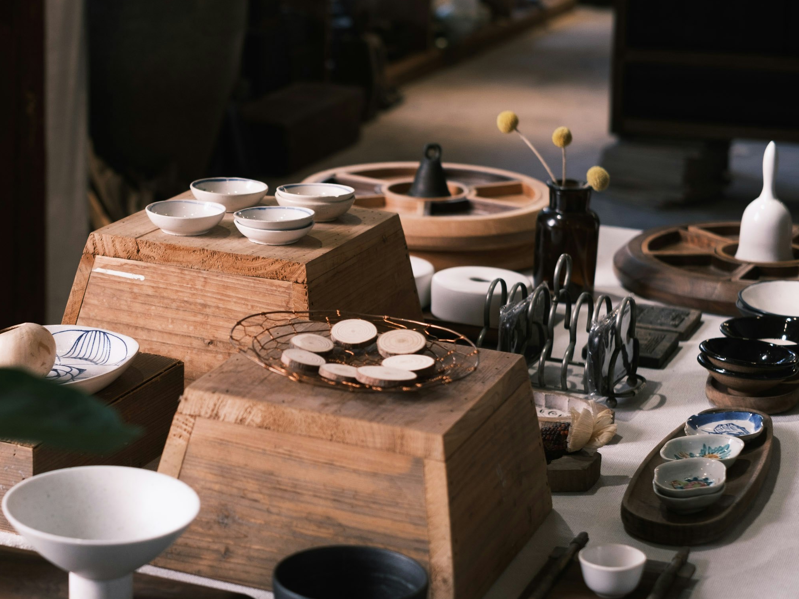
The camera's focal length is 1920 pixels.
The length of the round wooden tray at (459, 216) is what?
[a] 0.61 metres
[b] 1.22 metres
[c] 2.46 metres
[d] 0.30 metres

d

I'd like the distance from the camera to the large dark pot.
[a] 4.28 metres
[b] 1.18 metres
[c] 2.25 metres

a

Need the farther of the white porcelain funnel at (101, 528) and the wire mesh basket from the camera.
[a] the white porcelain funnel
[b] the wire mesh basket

b

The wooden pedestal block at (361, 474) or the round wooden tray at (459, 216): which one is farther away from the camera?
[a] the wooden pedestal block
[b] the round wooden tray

b

